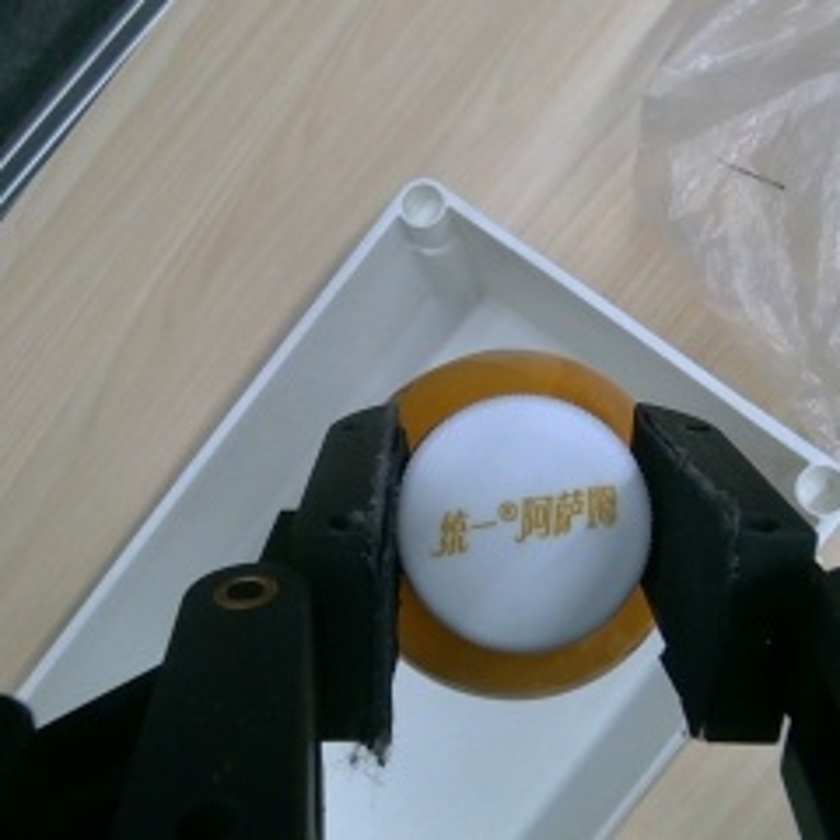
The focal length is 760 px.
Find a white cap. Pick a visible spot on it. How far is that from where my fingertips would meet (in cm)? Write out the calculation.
Where the fingertips would meet: pixel (516, 470), depth ≈ 11.4 cm
White cap: pixel (526, 512), depth ≈ 9.0 cm
Ahead = object depth − fingertip depth = 9.0 − 11.4 = -2.4 cm
Right of the fingertips ≈ -0.1 cm
Down from the fingertips ≈ 0.3 cm
Distance = √(ahead² + right² + down²) = √((-2.4)² + (-0.1)² + 0.3²) = 2.4 cm
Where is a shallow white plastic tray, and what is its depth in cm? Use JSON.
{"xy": [509, 768], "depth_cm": 33.3}
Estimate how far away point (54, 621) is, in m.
0.374
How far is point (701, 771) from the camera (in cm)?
32.1
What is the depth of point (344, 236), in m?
0.372
